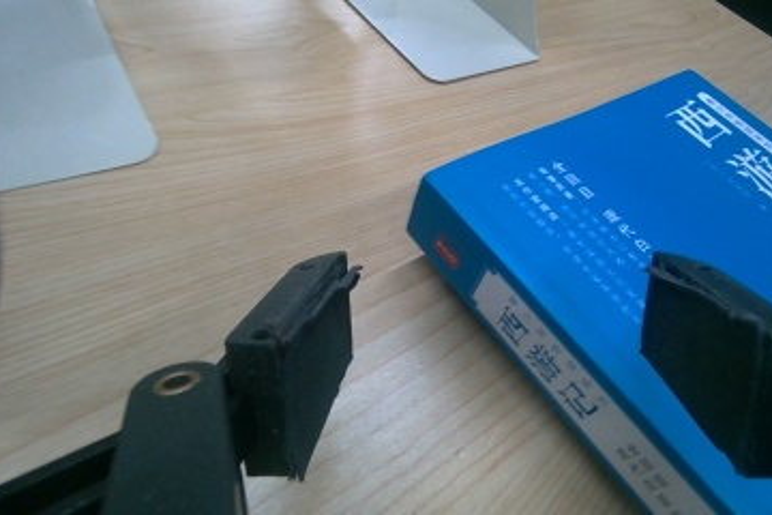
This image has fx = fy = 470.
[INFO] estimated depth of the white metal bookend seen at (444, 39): 0.273 m
